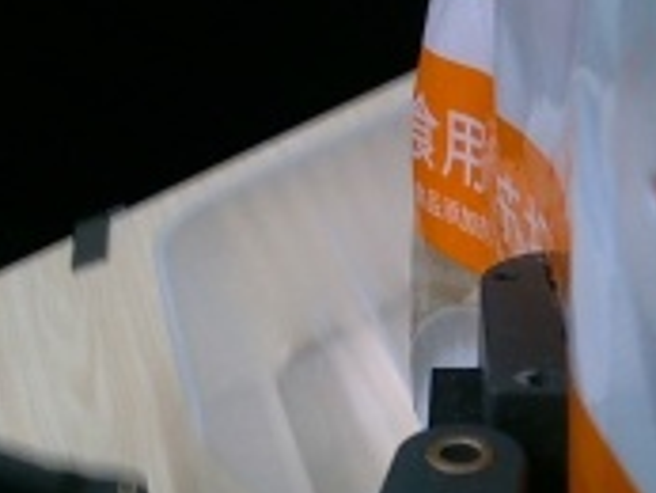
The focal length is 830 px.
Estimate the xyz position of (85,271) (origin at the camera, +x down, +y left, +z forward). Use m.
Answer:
(0.015, 0.138, 0.510)

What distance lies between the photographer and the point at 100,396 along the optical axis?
0.42 meters

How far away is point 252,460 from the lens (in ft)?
1.02

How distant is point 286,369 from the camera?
0.39 metres

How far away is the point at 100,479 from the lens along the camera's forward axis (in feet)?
0.74

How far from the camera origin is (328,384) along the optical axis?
376 millimetres

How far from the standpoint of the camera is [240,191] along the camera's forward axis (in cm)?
35.3

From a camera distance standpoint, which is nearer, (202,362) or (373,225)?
(202,362)

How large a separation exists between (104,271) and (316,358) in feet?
0.56

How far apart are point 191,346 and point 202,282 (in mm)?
49

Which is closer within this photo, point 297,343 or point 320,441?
point 320,441

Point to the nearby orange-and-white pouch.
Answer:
[555,89]

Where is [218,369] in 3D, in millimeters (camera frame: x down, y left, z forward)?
(49, 42, 336)

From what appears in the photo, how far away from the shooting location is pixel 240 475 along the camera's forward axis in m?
0.28

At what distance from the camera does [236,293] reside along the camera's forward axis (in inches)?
14.57

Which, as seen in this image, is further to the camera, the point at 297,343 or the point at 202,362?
the point at 297,343

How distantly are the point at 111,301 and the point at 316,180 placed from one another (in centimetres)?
17.4

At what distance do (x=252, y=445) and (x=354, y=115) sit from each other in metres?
0.27
